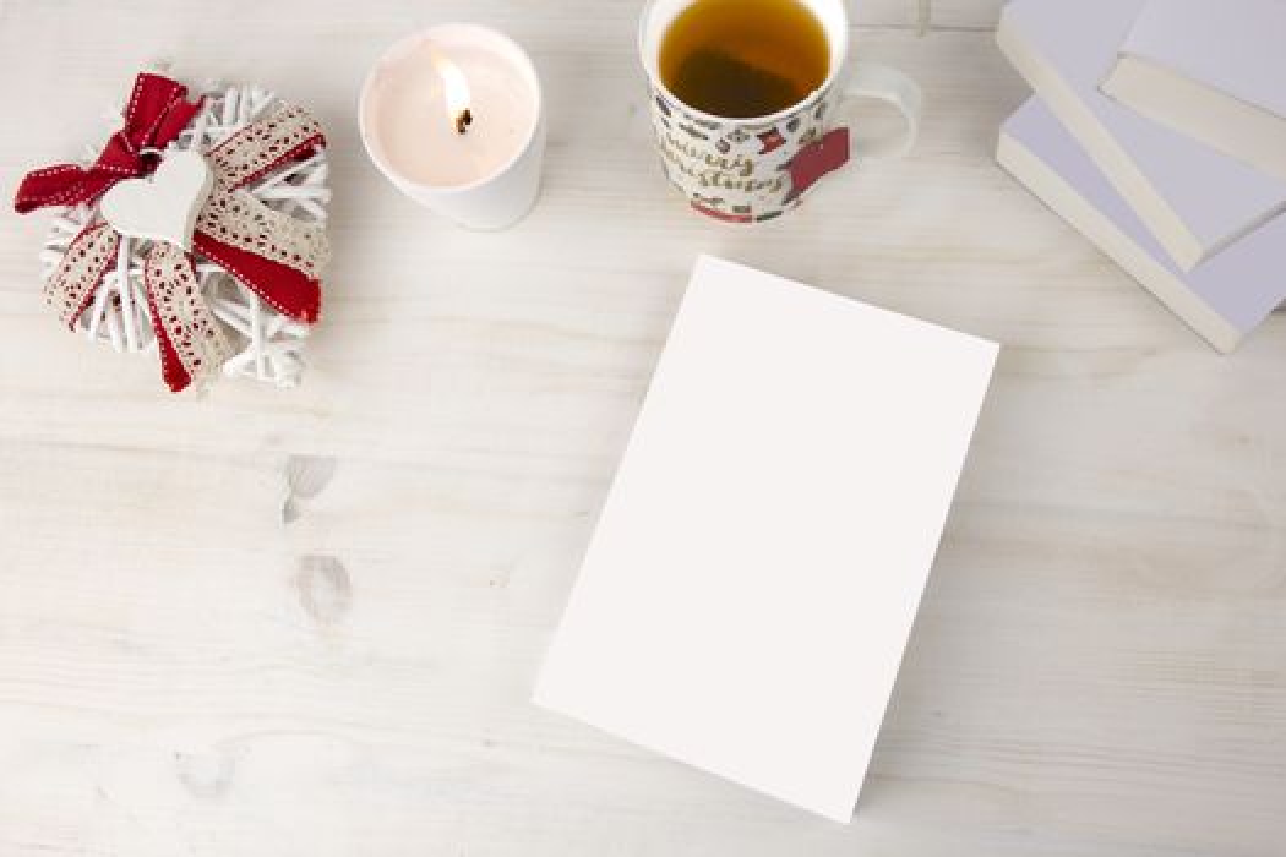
Operator: What's the 3D distance the blank white book cover located at (770, 537) to the white wicker heart located at (221, 292)?
A. 0.074 m
B. 0.490 m
C. 0.261 m
D. 0.139 m
Robot: C.
Operator: real length of the blank white book cover located at (770, 537)?
A. 0.205 m
B. 0.594 m
C. 0.349 m
Robot: A.
Operator: What depth does the camera see the white candle holder located at (456, 143) at?
A. 1.708 m
B. 0.783 m
C. 0.165 m
D. 0.359 m
Robot: B.
